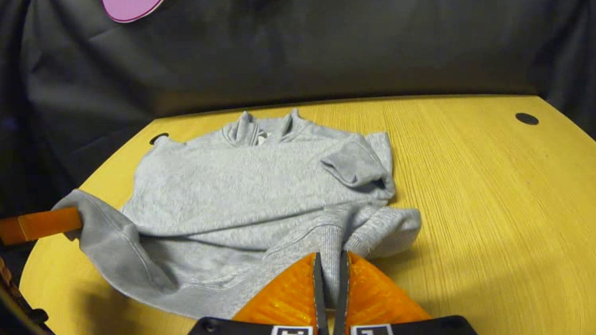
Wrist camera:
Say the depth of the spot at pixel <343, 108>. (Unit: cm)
Estimated at 49.8 cm.
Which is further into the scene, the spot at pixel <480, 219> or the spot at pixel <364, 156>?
The spot at pixel <364, 156> is further away.
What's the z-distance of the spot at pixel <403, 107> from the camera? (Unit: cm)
About 46.3 cm from the camera.
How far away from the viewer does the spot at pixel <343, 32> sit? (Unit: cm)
The camera is 43.1 cm from the spot at pixel <343, 32>.
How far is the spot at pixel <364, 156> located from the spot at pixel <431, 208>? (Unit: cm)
Just about 10.7 cm.
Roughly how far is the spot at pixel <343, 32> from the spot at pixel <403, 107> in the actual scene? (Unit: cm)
Somewhere around 21.1 cm.
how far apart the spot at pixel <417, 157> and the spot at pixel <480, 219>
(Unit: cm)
14.0 cm
